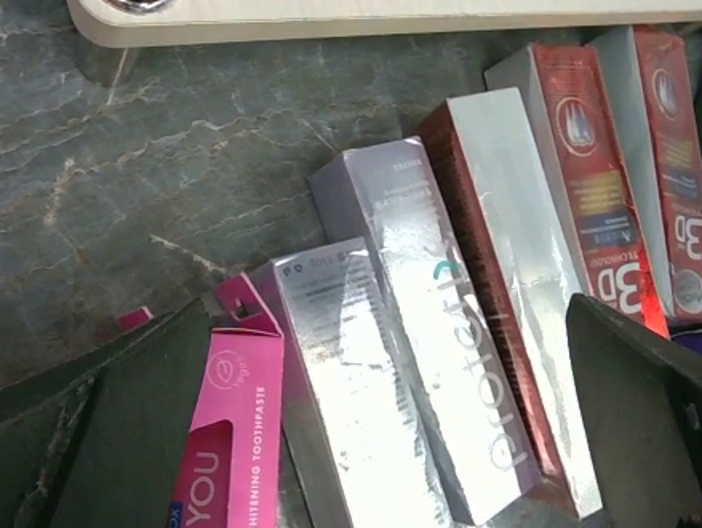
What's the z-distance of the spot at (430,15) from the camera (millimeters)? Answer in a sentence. It's about 271mm away.
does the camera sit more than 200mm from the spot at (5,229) yes
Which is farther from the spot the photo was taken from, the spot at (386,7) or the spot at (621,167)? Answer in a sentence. The more distant is the spot at (621,167).
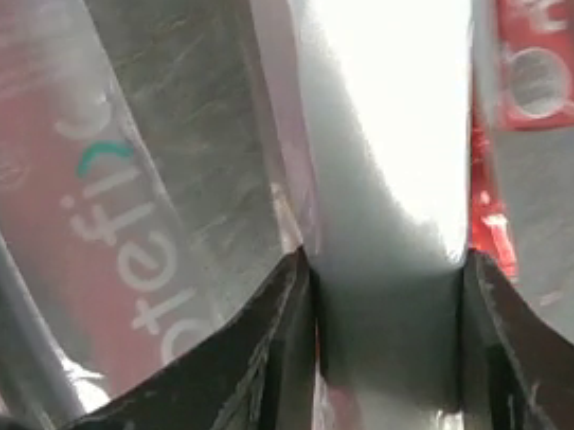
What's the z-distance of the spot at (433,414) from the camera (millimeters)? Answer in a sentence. It's about 144mm away.
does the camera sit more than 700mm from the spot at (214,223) no
